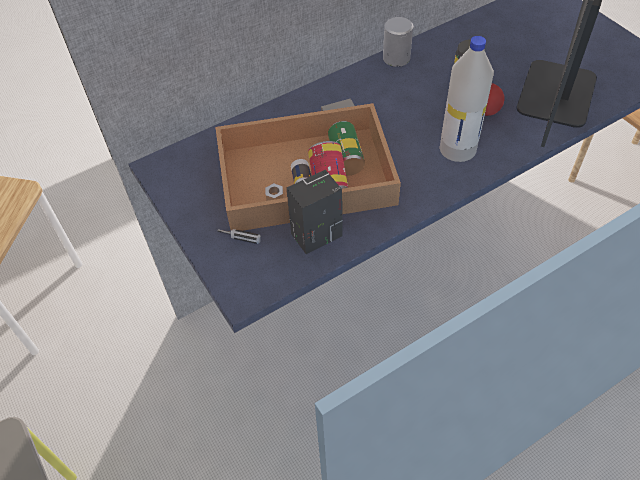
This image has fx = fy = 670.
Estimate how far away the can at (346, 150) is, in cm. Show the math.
Physical span ≈ 13.3 cm
Edges: (338, 122), (354, 174)
Span in the image = √((354 − 338)² + (174 − 122)²) = 54 px
Depth = focal length × physical span ÷ span in the image = 670 × 13.3 ÷ 54 = 165.0 cm
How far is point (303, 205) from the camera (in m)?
1.32
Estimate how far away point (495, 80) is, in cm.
175.8
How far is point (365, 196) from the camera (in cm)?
147.1
